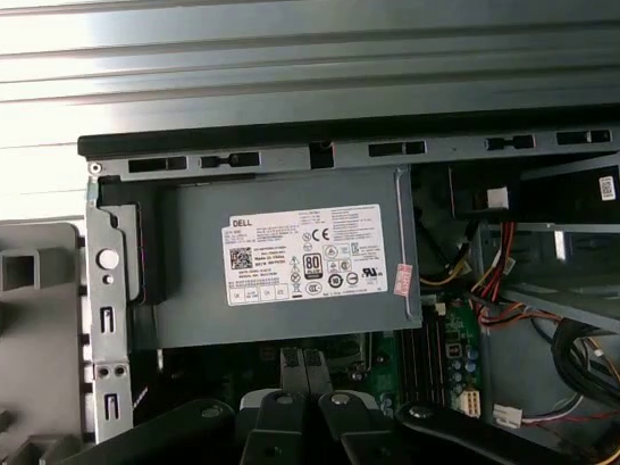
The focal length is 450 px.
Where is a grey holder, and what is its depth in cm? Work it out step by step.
Position in the image: (39, 268)
Edges: (34, 249), (35, 288)
Size in the image = √((35 - 34)² + (288 - 249)²) = 39 px
Actual size ≈ 2.8 cm
Depth = focal length × actual size / size in the image = 450 × 2.8 / 39 = 32.3 cm
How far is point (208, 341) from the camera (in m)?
0.213
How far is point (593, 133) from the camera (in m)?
0.216
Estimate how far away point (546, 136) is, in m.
0.213
